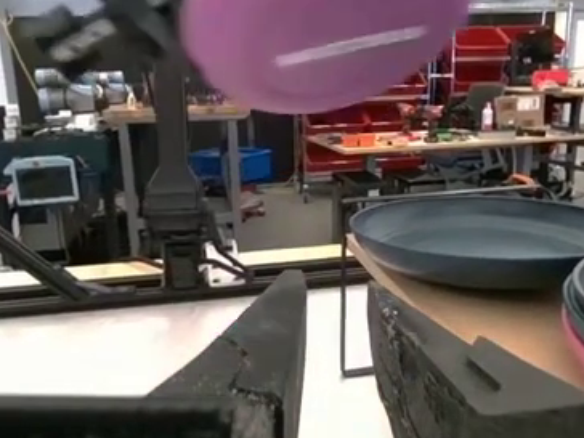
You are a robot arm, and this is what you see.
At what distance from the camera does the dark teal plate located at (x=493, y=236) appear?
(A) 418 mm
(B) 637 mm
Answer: (A) 418 mm
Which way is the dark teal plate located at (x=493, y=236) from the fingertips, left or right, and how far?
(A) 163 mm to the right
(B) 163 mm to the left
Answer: (A) 163 mm to the right
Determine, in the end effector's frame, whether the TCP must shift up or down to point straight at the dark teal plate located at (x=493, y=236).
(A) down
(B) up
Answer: (A) down
